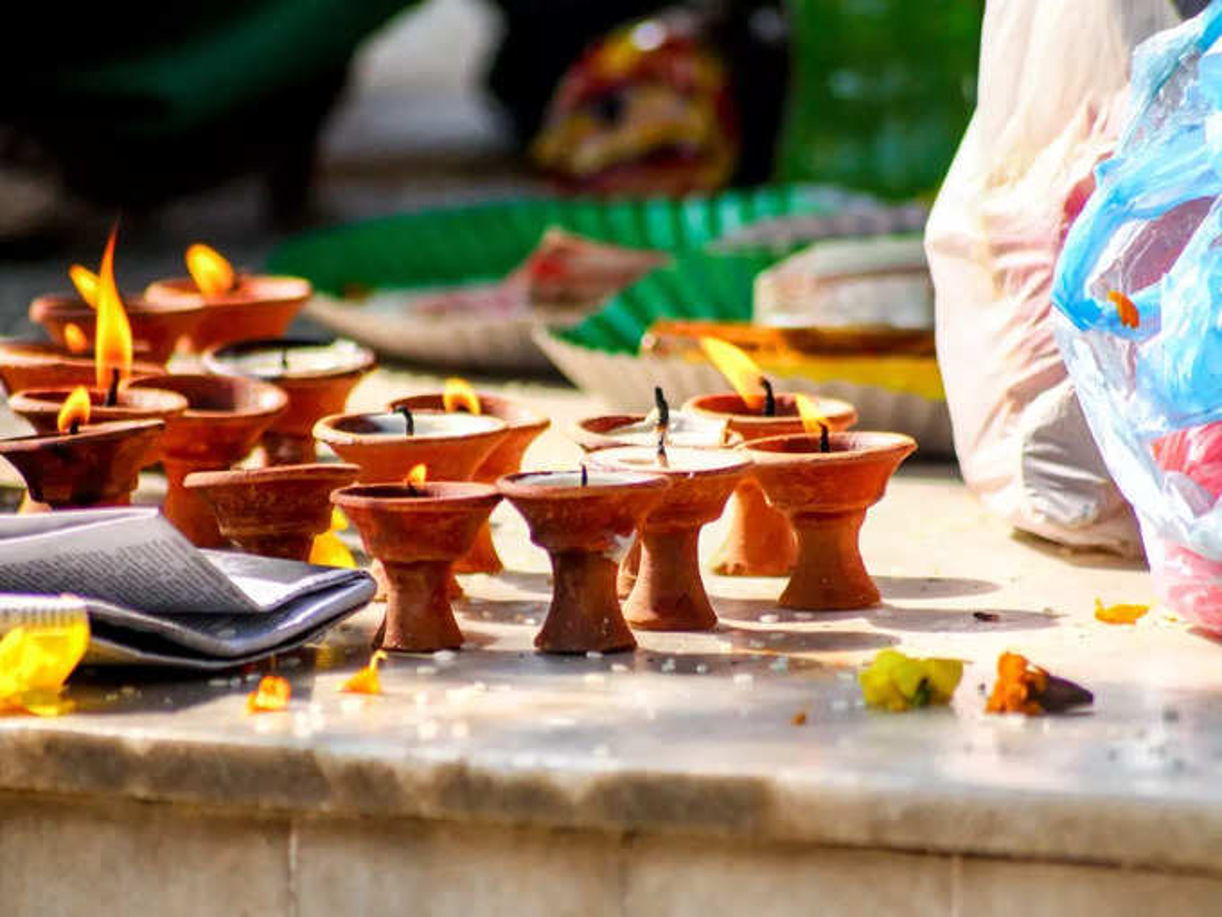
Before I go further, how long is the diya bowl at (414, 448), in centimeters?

5.7

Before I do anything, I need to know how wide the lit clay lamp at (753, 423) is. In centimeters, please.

5.7

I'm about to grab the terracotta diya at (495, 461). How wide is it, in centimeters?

6.0

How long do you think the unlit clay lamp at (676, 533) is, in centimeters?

5.5

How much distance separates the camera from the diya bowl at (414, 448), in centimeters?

105.5

